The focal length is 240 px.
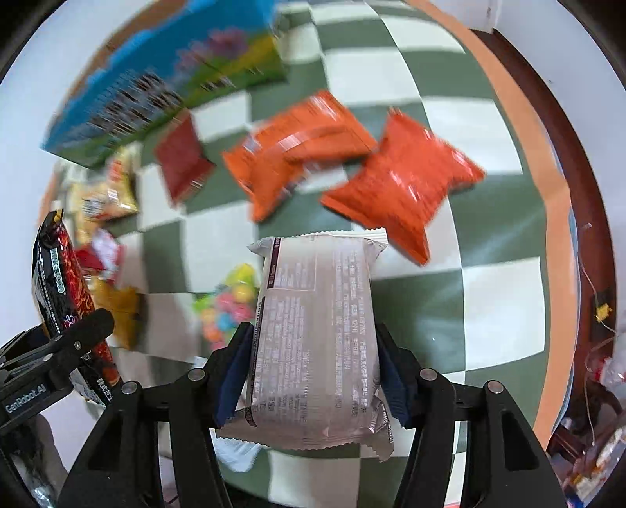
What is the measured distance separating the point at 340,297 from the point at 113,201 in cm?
28.4

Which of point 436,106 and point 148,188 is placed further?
point 148,188

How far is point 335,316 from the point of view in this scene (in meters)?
0.095

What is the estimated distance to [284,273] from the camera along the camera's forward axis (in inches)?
4.30

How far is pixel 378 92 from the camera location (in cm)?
15.5

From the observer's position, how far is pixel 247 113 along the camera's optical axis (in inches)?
7.28

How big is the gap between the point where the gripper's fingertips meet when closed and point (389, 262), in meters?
0.068

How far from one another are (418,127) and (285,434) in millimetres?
201

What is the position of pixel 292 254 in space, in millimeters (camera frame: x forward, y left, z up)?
(116, 9, 4)

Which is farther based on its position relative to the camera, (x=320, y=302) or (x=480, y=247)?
(x=480, y=247)

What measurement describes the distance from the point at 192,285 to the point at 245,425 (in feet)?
0.470

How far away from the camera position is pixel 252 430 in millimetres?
76

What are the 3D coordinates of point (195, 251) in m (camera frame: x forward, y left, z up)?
(0.191, 0.100, 0.010)

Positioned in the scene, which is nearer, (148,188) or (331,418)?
(331,418)

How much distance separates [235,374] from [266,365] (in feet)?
0.040

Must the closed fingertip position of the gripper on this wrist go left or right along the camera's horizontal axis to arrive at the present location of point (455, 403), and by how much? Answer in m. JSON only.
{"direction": "right", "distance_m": 0.043}

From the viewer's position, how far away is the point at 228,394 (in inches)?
2.75

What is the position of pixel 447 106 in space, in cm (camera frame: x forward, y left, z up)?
(14.1, -11.1, 12.7)

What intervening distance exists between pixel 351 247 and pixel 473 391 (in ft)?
0.283

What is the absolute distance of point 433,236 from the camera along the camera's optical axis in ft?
0.480

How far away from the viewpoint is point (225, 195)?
0.187 meters

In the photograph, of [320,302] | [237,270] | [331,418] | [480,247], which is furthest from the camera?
[237,270]

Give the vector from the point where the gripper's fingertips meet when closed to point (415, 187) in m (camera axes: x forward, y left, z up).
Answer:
(0.014, -0.068, 0.086)

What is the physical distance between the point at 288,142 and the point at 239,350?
0.144 m

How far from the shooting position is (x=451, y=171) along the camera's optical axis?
5.42 inches

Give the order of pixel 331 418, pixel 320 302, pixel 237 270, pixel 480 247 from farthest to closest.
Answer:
1. pixel 237 270
2. pixel 480 247
3. pixel 320 302
4. pixel 331 418

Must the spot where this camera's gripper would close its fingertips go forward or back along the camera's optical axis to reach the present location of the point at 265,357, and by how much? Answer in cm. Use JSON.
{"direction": "back", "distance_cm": 4.4}
